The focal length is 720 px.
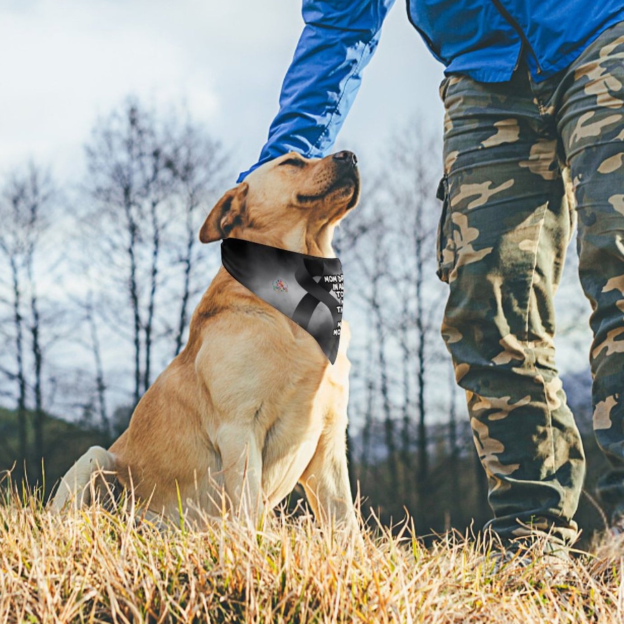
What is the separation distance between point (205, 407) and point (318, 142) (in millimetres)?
1306

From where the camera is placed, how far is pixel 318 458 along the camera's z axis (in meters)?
3.04

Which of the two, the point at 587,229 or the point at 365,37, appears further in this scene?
the point at 365,37

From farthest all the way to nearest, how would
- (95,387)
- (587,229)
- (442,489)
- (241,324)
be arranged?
(442,489), (95,387), (241,324), (587,229)

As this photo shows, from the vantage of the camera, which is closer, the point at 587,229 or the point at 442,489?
the point at 587,229

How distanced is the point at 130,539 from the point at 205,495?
112 cm

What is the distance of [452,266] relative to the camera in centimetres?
292

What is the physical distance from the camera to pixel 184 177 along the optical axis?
16.6 meters

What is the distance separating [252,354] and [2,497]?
1.07m

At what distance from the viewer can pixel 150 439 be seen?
3190 millimetres

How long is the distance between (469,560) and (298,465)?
93 cm

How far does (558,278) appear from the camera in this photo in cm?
296

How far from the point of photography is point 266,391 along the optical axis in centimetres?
289

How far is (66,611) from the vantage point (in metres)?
1.61

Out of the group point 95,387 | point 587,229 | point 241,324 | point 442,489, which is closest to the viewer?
point 587,229

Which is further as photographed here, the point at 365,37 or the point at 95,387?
the point at 95,387

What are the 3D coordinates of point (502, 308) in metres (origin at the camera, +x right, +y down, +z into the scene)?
(0.74, -0.01, 2.78)

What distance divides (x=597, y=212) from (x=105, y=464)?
2.30 meters

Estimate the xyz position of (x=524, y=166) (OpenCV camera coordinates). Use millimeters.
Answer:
(822, -560, 2761)

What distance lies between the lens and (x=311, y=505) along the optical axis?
2930 millimetres

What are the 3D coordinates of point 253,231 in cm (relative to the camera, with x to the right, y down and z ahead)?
(-27, -37, 329)

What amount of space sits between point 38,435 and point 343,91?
15561 millimetres

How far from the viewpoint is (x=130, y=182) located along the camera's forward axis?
16.5 meters
